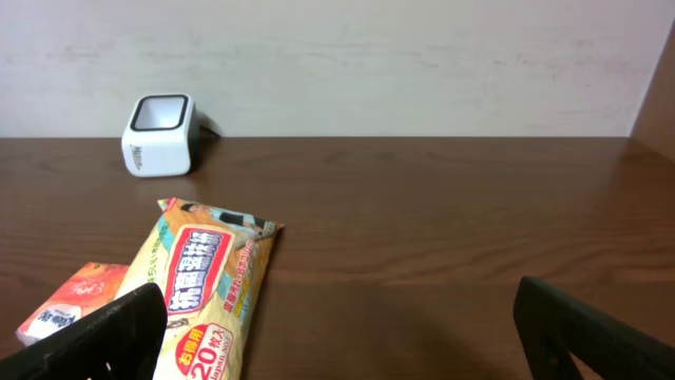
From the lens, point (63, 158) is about 53.7 cm away.
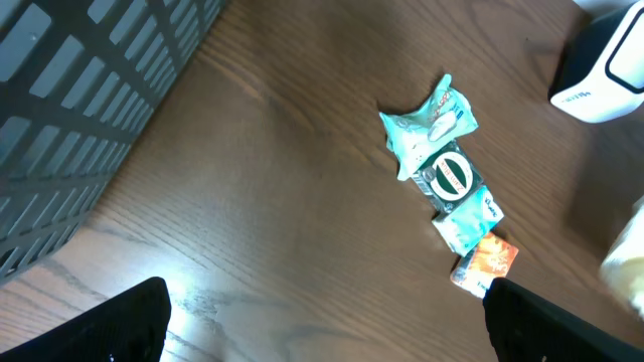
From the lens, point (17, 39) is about 11.4 cm away.
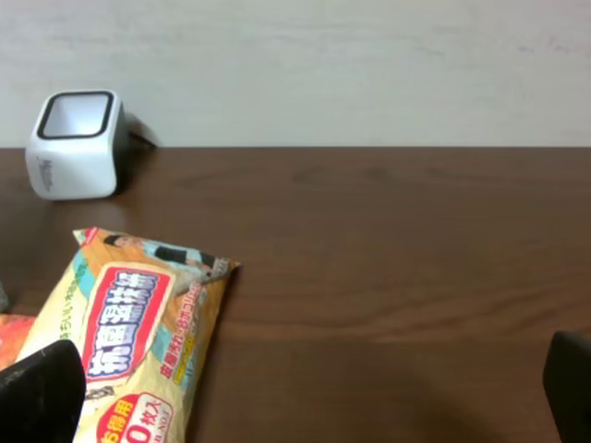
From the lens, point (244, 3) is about 51.9 cm away.
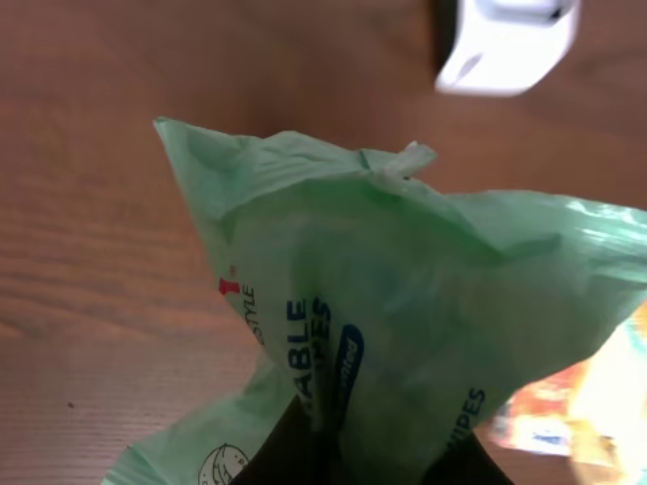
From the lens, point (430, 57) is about 34.0 cm away.
